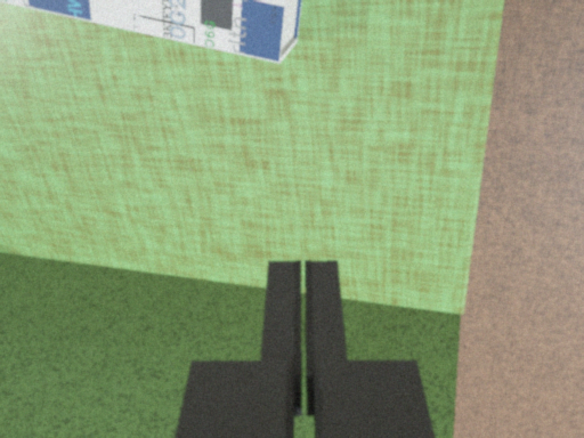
How much more depth does the surface at x=489, y=310 have than the surface at x=317, y=171?
Options: 450 millimeters | 688 millimeters | 294 millimeters | 1051 millimeters
Answer: 1051 millimeters
The surface at x=558, y=330 is how far from the camera?
Options: 1358 millimeters | 2341 millimeters | 457 millimeters | 787 millimeters
Answer: 1358 millimeters
Tell me which of the surface at x=103, y=407 and the surface at x=1, y=269 sits nearer to the lens.
Options: the surface at x=1, y=269 | the surface at x=103, y=407
Answer: the surface at x=103, y=407
What's the distance from my viewpoint to the surface at x=399, y=73?
Options: 566 millimeters | 283 millimeters
Answer: 283 millimeters
depth from camera for the surface at x=419, y=57
Options: 276 millimeters | 485 millimeters
Answer: 276 millimeters
distance the surface at x=558, y=330 and the surface at x=419, y=57
Options: 1273 millimeters | 2720 millimeters | 5811 millimeters | 12412 millimeters
Answer: 1273 millimeters
